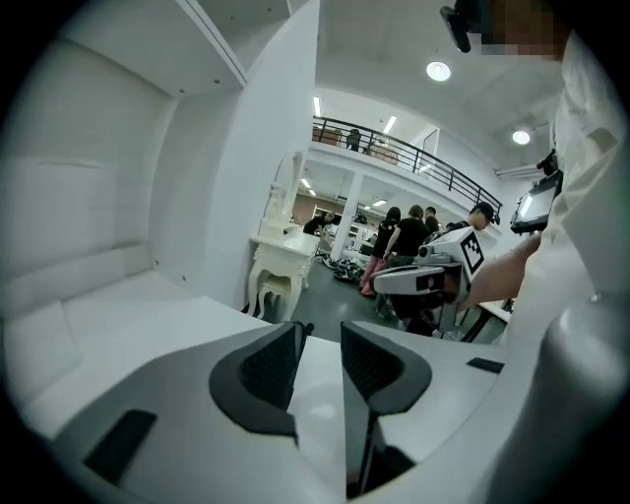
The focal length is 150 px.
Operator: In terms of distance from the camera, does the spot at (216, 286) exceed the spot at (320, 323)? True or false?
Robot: False
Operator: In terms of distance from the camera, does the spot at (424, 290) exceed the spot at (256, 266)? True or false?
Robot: False
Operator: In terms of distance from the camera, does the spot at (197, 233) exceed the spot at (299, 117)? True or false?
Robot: False
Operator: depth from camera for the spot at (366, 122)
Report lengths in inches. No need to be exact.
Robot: About 142 inches
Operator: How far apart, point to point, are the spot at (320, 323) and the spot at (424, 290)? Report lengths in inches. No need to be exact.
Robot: About 54 inches
